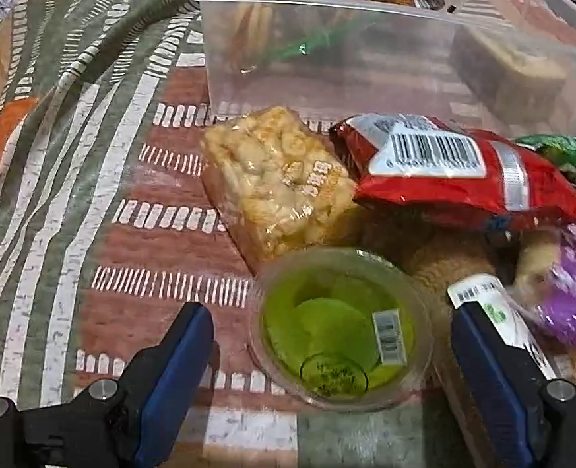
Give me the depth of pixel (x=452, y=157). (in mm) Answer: 126
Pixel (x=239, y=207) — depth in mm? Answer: 153
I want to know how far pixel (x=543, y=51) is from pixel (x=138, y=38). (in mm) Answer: 253
